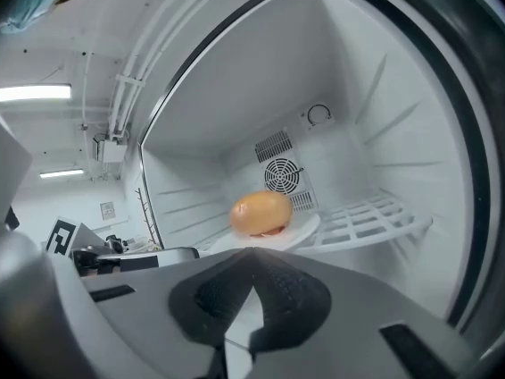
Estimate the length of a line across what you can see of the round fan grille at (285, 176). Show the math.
Physical span ≈ 8.0 cm
Opposite edges: (264, 171), (298, 179)
Apparent span = sqrt((298 - 264)^2 + (179 - 171)^2) = 35 px
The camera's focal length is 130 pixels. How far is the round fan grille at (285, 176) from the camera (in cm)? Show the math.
Depth = focal length * physical span / apparent span = 130 * 8.0 / 35 = 29.7 cm
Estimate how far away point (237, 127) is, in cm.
29.1
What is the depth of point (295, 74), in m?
0.17
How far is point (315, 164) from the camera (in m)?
0.26
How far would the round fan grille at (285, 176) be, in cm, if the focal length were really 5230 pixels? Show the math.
Depth = focal length * physical span / apparent span = 5230 * 8.0 / 35 = 1195.4 cm
